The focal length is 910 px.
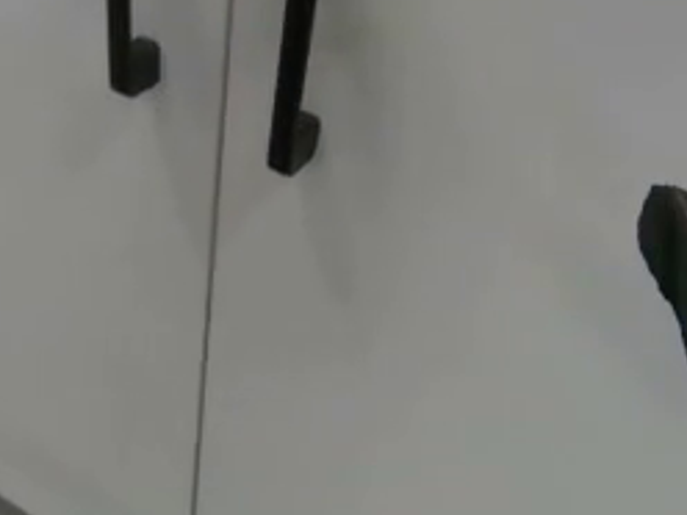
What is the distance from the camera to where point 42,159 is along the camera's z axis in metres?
0.47

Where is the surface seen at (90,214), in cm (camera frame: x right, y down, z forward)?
(-13.7, -2.4, 47.2)

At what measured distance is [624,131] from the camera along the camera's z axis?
0.31 meters

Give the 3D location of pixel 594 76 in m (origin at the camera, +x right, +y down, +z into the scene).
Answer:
(0.081, -0.060, 0.305)

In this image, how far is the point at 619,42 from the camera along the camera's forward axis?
296mm

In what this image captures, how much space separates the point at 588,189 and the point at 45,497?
1.816ft

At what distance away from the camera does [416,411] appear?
0.44 m

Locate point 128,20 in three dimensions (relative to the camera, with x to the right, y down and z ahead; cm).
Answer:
(-8.8, -9.7, 35.8)

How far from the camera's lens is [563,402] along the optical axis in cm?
39.5

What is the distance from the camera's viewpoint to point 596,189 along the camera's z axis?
12.96 inches

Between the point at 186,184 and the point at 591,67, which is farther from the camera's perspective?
the point at 186,184

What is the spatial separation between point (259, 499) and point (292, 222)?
22.1 centimetres

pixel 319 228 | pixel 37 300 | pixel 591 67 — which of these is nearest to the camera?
pixel 591 67

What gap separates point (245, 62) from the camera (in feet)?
1.21

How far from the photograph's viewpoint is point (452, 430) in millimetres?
437

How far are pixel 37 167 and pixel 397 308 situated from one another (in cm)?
21.1

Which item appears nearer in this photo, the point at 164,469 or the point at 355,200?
the point at 355,200

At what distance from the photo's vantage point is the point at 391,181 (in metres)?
0.37

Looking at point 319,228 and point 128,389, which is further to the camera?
point 128,389

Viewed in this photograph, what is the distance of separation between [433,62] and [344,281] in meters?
0.12

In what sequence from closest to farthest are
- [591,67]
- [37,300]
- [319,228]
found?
[591,67] < [319,228] < [37,300]

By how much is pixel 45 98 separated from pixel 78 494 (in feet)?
1.20

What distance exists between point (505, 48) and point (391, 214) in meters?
0.09
